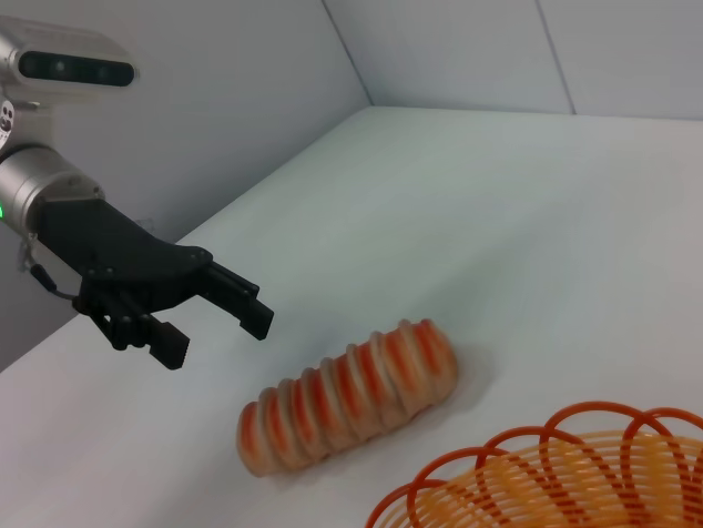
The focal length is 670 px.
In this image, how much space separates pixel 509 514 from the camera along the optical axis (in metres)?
0.30

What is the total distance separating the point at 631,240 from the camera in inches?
17.37

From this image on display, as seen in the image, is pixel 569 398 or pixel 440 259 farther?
pixel 440 259

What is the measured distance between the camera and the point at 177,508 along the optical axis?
1.471 feet

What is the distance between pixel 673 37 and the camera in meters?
0.48

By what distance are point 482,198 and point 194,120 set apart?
0.46m

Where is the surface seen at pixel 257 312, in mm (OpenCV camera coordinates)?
(-60, 31, 433)

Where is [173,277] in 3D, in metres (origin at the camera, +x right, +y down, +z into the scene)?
(-0.109, 0.009, 0.415)

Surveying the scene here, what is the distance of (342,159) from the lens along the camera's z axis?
845 millimetres

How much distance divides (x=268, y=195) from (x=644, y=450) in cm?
65.6

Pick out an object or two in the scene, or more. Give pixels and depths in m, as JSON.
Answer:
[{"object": "loaf", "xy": [348, 394], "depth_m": 0.401}]

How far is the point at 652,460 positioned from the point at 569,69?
0.41 m

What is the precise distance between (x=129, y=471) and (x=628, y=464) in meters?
0.37

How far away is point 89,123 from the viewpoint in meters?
0.83

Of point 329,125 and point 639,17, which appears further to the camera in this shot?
point 329,125

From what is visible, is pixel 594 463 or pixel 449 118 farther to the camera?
pixel 449 118

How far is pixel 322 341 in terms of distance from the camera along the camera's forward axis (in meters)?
0.53

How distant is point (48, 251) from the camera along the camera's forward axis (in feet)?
1.44
